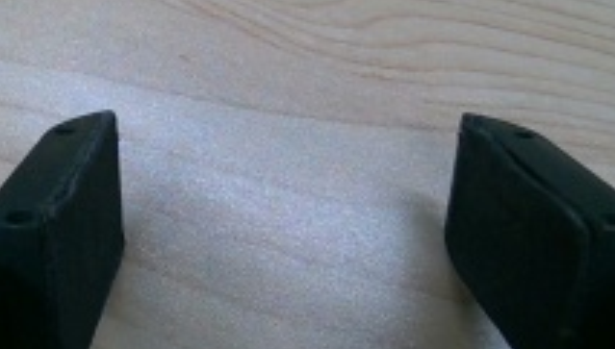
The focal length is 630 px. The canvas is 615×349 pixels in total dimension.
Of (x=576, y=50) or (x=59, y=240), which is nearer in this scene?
(x=59, y=240)

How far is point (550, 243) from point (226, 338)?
0.165 ft

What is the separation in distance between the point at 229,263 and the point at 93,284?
0.102 feet

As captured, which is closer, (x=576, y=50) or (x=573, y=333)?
(x=573, y=333)

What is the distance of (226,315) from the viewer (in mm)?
101

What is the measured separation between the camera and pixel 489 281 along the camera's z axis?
0.09 meters

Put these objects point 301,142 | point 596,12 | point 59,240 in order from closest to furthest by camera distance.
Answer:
point 59,240
point 301,142
point 596,12

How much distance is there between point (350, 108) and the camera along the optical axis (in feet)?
0.40

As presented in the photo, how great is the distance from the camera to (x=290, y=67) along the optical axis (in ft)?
0.41

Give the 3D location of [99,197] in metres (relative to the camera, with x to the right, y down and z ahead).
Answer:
(-0.027, 0.003, 0.080)

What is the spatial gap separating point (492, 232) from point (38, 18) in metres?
0.10

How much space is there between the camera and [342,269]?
10.6 cm

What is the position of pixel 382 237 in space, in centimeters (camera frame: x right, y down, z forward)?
(1.2, 1.1, 11.0)

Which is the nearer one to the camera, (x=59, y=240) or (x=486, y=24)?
(x=59, y=240)

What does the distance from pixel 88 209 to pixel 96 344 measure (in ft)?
0.10

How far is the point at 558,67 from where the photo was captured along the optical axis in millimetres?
130

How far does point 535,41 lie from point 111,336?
3.94 inches

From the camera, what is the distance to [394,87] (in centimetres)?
12.4

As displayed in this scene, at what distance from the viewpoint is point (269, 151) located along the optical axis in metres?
0.12

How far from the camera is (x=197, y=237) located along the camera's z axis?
0.11 metres

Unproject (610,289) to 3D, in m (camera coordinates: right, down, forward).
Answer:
(0.032, 0.012, 0.071)

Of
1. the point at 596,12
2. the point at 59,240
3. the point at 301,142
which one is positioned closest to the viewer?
the point at 59,240
